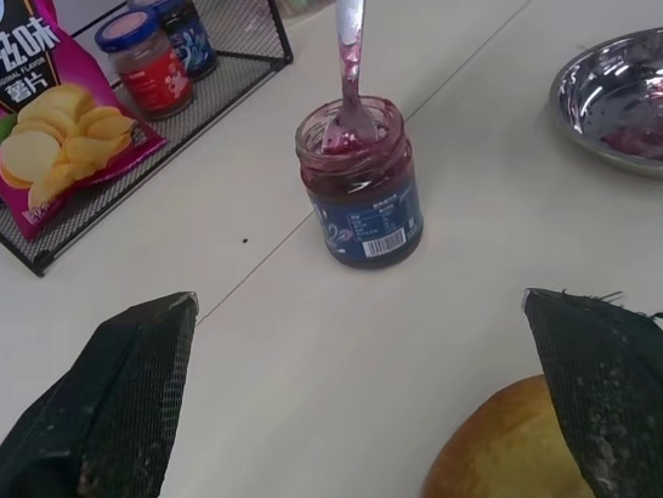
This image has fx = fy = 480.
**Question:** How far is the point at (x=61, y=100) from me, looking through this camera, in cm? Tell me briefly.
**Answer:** About 33.9 centimeters from the camera.

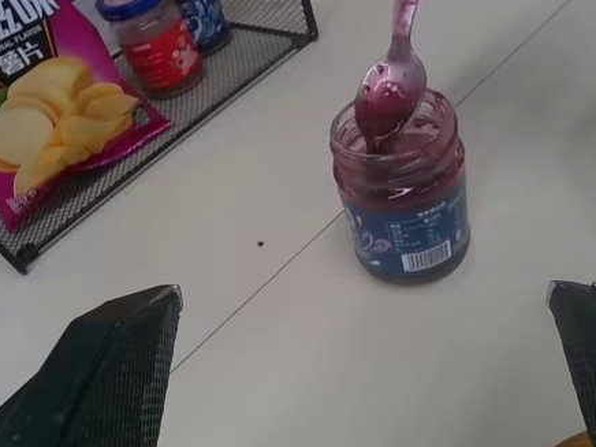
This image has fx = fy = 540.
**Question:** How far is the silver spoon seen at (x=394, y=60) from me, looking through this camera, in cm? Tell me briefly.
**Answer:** About 20.9 centimeters from the camera.

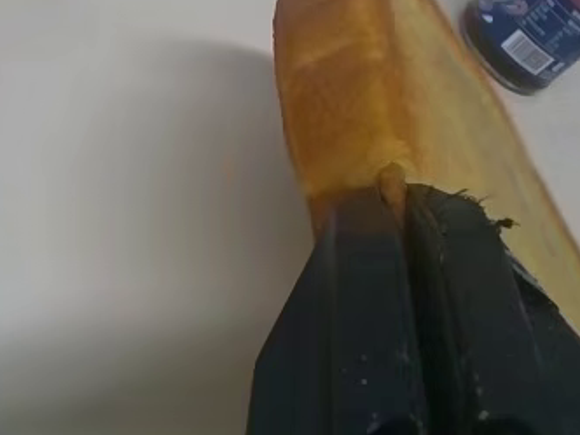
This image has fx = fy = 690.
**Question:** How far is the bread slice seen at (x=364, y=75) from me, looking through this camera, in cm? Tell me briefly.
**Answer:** About 11.2 centimeters from the camera.

